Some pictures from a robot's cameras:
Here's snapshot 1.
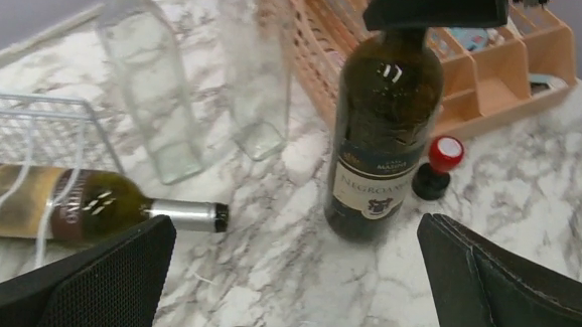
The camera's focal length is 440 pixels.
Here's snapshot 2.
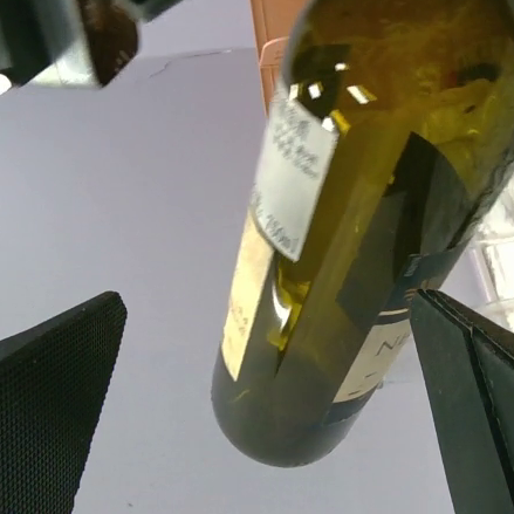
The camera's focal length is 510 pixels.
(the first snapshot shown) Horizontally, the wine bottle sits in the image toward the right.
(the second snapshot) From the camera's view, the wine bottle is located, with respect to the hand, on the right.
